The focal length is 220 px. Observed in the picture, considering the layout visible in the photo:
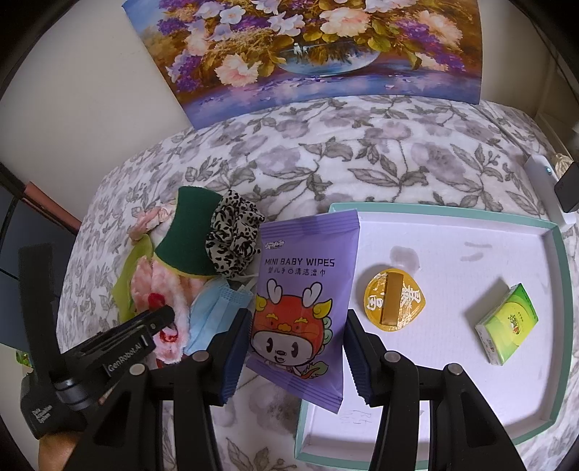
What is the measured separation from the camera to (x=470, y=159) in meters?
0.203

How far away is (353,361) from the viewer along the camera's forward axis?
0.285 ft

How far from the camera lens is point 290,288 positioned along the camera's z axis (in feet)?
0.361

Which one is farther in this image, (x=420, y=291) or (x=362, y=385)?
(x=420, y=291)

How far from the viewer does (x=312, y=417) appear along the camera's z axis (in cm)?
16.0

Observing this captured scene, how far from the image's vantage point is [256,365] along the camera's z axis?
10.7 cm

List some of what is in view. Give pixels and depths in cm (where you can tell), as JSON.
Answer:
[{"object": "round gold foil-topped cup", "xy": [394, 300], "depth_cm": 16.3}, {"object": "purple baby wipes packet", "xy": [308, 290], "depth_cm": 10.6}, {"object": "flower painting", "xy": [308, 47]}]

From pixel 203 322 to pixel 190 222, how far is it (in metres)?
0.102

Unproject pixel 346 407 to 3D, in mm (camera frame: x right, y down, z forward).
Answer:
(46, 132, 157)

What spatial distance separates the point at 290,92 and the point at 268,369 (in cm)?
40.9

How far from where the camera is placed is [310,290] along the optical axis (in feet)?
0.346

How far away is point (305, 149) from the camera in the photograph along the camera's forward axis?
0.264m

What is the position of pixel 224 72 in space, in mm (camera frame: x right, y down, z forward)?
(-123, -329, 286)

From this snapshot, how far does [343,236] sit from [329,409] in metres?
0.089

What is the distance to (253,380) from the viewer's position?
0.621 ft

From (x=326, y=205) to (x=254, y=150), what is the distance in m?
0.157

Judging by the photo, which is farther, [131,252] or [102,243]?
[102,243]

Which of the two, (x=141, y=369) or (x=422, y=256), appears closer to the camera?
(x=141, y=369)
